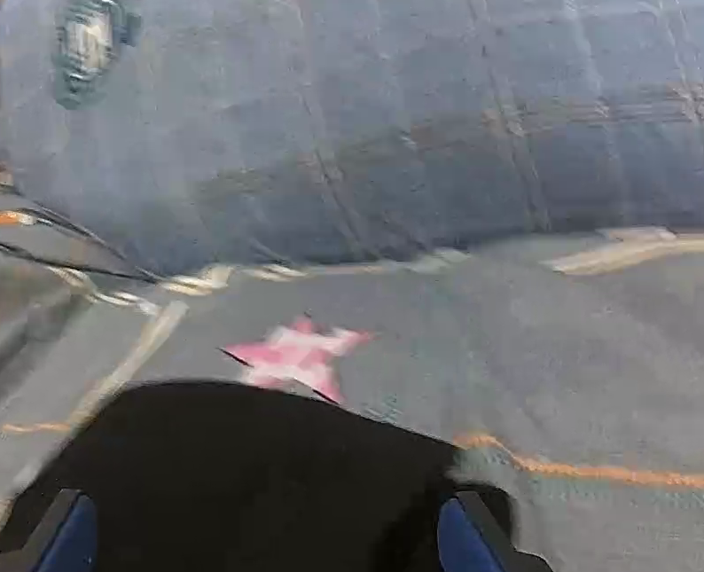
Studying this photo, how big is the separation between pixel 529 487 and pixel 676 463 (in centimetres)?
6.7

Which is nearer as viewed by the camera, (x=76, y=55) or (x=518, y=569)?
(x=518, y=569)

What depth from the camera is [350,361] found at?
318mm

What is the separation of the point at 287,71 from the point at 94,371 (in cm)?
30.4

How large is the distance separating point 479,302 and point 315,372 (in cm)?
11.1

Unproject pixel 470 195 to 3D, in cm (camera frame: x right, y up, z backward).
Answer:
(9.7, 7.4, -43.5)

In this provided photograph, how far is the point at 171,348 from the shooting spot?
1.298 ft

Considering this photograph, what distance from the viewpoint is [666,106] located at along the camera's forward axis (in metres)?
0.354

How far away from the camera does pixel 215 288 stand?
48.2 centimetres

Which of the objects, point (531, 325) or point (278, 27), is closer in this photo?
point (531, 325)

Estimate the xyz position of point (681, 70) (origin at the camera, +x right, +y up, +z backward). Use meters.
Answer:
(0.258, 0.170, -0.342)

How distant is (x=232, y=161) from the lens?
1.602 ft

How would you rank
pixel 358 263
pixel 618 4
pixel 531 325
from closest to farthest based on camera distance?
pixel 531 325, pixel 618 4, pixel 358 263

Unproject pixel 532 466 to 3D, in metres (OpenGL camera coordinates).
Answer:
(0.078, -0.073, -0.212)

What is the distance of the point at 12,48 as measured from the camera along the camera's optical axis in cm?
56.0

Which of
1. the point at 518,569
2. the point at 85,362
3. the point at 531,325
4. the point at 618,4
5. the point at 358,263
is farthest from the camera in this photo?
the point at 358,263

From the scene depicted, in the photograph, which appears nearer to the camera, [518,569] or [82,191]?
[518,569]

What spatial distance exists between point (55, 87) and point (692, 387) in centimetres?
66.1

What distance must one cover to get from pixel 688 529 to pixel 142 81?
22.17 inches

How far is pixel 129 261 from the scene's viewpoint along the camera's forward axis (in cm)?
57.0

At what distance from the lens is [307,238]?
49.6 centimetres

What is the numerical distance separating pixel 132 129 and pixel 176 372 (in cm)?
29.3

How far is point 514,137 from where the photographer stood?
40.5cm
